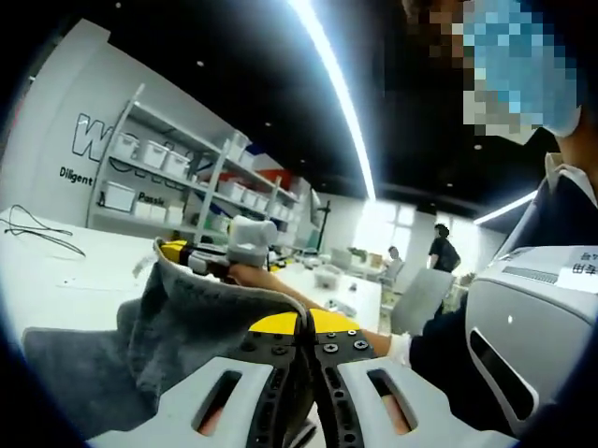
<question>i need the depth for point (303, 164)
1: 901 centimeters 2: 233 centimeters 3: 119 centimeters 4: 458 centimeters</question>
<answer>4: 458 centimeters</answer>
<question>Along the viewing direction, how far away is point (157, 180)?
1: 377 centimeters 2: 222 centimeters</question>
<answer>2: 222 centimeters</answer>
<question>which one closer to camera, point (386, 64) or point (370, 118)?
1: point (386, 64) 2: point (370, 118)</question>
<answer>1: point (386, 64)</answer>
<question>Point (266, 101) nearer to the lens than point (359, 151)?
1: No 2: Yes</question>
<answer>2: Yes</answer>
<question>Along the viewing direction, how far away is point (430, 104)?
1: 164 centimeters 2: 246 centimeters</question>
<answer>1: 164 centimeters</answer>
